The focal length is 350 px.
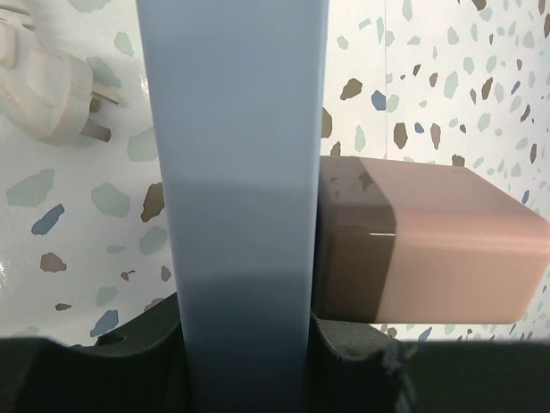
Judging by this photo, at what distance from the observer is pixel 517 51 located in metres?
0.307

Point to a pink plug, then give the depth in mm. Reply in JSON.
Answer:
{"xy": [422, 255], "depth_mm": 66}

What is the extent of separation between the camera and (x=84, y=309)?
0.543ft

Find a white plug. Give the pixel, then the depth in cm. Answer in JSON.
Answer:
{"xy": [38, 92], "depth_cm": 11.7}

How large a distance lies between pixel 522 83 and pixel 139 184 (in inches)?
13.72

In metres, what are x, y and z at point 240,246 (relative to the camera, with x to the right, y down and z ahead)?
(-0.006, 0.007, 0.062)

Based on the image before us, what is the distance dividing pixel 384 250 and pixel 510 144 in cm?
33.9

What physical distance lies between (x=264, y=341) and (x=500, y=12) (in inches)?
13.39

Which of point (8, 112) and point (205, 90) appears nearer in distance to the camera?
point (205, 90)

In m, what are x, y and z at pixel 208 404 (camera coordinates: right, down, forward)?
(-0.016, 0.047, 0.082)

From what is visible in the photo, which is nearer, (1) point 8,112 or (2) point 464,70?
(1) point 8,112

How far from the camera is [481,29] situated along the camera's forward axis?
27.7cm

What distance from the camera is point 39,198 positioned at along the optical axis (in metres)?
0.149

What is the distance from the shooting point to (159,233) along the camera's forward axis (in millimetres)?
177

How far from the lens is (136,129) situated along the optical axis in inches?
6.42

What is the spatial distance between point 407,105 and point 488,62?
0.104m

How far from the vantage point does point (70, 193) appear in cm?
15.4

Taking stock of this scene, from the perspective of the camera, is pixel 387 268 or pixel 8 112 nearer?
pixel 387 268

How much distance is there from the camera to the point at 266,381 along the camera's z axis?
7.7cm

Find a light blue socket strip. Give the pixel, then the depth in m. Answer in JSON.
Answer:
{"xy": [239, 199], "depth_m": 0.058}
